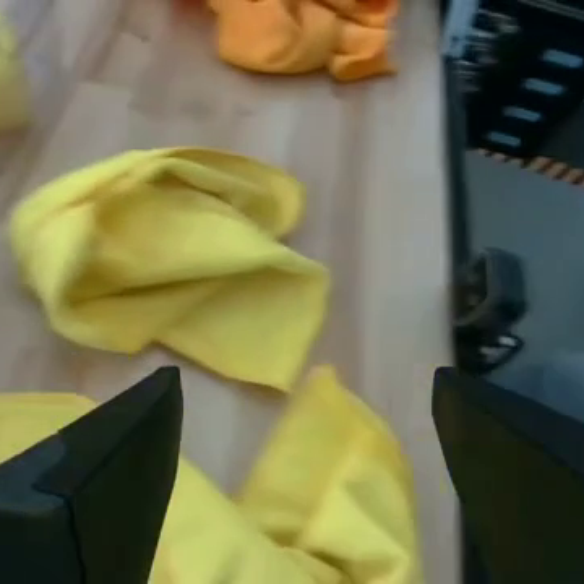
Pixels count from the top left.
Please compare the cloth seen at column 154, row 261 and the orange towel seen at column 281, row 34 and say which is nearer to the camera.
cloth
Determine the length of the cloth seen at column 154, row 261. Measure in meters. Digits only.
0.204
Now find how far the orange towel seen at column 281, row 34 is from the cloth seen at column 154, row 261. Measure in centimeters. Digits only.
26.6
